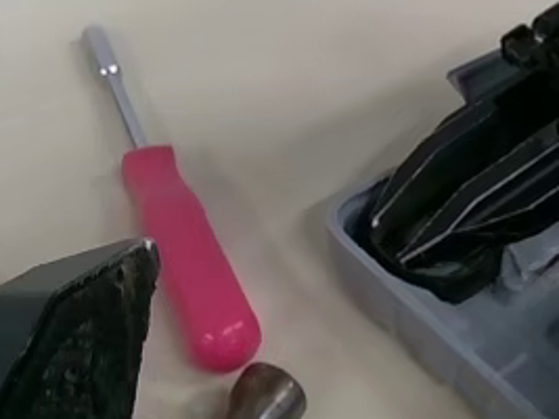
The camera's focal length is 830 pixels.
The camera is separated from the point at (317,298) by 25.4 cm.
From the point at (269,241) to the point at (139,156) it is 4.9 cm.
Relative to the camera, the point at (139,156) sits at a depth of 26.4 cm.
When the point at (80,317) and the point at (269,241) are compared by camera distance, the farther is the point at (269,241).
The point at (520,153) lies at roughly 22.9 cm from the camera.
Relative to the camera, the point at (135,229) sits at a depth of 26.2 cm.
